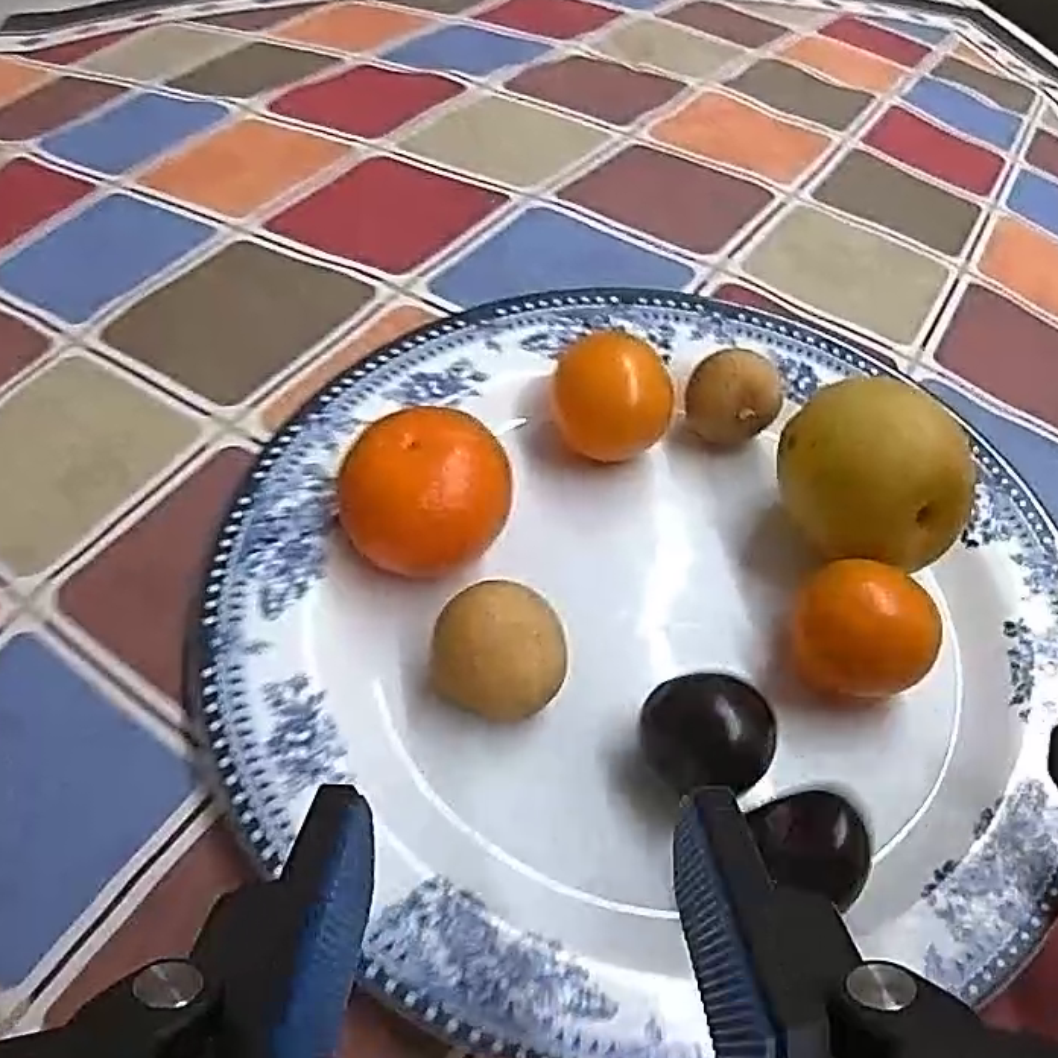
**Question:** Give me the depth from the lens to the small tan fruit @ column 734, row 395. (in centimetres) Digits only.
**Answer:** 23.7

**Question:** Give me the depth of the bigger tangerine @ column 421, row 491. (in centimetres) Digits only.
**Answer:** 19.8

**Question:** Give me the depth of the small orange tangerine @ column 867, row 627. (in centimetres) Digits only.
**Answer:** 18.7

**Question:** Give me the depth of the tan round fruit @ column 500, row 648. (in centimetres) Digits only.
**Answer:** 18.5

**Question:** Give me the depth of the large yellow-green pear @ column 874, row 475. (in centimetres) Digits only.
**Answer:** 20.0

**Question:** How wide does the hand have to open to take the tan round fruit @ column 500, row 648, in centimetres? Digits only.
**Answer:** 2.8

